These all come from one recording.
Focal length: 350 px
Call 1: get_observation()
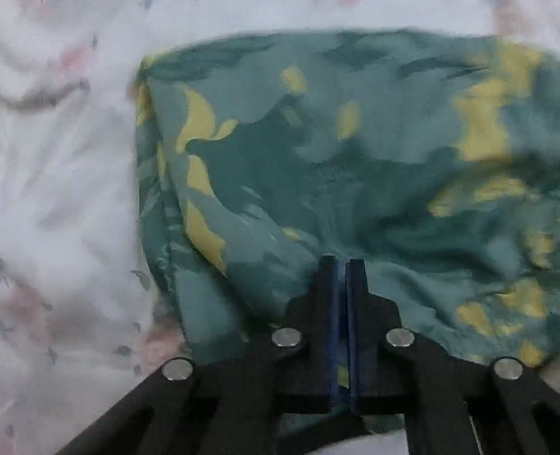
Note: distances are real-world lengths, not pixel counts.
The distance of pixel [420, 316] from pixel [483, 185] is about 0.068 m.
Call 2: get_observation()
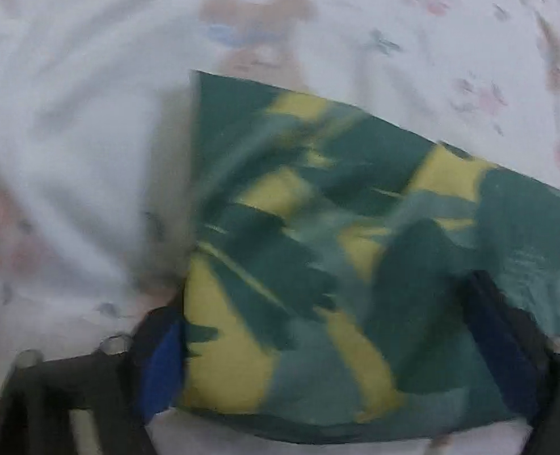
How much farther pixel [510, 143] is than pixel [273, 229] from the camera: 0.064 m.
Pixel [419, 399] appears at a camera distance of 0.105 m.
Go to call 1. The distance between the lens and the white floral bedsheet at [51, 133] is 0.139 m.
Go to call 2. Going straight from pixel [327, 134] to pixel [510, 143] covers 0.133 m.
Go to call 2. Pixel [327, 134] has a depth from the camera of 0.112 m.
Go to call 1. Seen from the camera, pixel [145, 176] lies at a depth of 0.140 m.
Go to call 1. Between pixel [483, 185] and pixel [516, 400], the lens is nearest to pixel [516, 400].
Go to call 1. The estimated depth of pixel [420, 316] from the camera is 0.126 m.
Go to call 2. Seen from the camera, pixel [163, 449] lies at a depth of 0.115 m.
